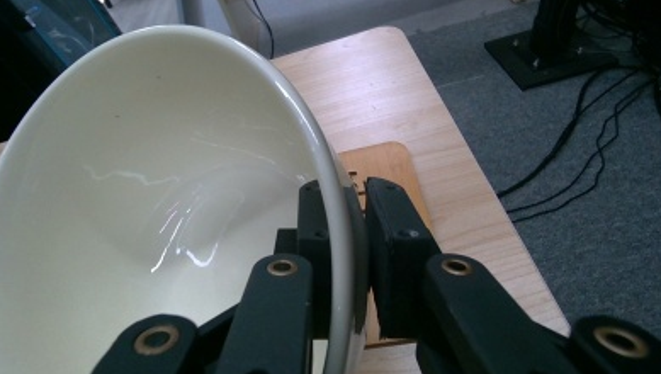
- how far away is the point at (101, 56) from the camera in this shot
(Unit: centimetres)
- roughly 14 centimetres
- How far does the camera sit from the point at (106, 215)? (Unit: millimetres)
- roughly 181 millimetres
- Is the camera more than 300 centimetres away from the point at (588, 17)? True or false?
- false
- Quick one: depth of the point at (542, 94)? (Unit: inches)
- roughly 47 inches
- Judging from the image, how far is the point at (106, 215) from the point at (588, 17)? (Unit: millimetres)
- roughly 1668 millimetres
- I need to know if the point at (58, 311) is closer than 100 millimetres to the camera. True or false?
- false
